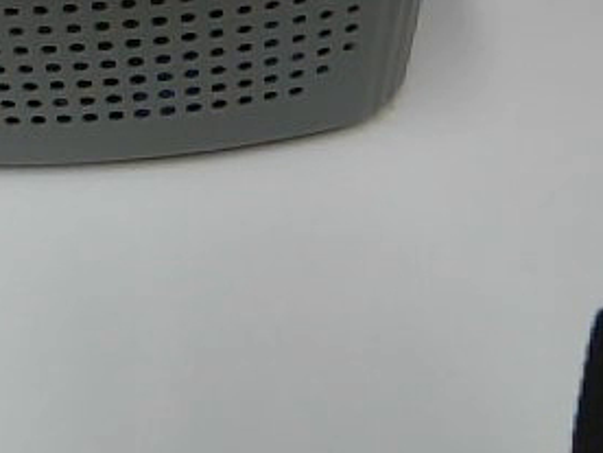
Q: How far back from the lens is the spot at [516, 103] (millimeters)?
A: about 471mm
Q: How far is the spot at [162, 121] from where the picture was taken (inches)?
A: about 16.5in
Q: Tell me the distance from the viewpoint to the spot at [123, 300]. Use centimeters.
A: about 40.9cm
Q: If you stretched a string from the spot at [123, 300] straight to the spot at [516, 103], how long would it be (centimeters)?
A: about 18.8cm
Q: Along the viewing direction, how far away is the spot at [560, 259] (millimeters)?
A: about 427mm
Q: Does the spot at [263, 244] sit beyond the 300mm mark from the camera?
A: yes
